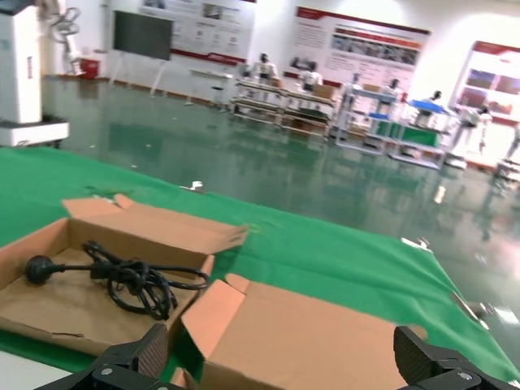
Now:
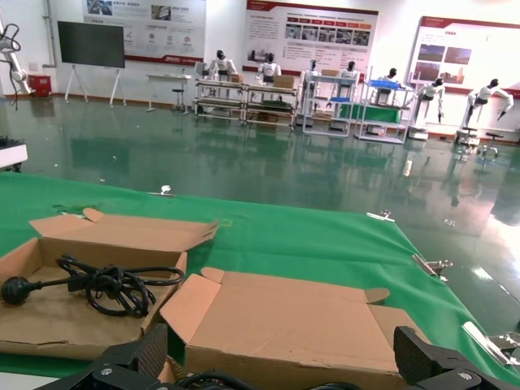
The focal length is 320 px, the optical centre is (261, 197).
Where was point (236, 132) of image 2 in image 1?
[268, 135]
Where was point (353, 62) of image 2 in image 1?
[396, 80]
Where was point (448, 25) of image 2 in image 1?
[503, 53]
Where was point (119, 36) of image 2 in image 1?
[169, 30]
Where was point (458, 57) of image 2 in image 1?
[509, 86]
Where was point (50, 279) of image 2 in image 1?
[74, 262]
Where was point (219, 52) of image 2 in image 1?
[263, 55]
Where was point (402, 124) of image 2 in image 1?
[440, 149]
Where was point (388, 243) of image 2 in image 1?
[424, 275]
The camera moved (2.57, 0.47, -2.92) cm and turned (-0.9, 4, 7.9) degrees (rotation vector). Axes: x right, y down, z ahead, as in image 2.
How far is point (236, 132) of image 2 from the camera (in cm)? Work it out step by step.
Match in image 1: (268, 135)
Lens distortion: small
Without the rotation = (268, 135) rotated by (0.9, -4, -7.9) degrees = (237, 131)
Parallax in x = 237 - 236 = 1 px, too small to triangulate
Depth ≈ 521.6 cm
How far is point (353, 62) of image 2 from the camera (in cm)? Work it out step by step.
Match in image 1: (396, 80)
Lens distortion: small
Without the rotation = (396, 80) rotated by (0.9, -4, -7.9) degrees = (354, 62)
Parallax in x = 354 - 353 = 1 px, too small to triangulate
Depth ≈ 562.1 cm
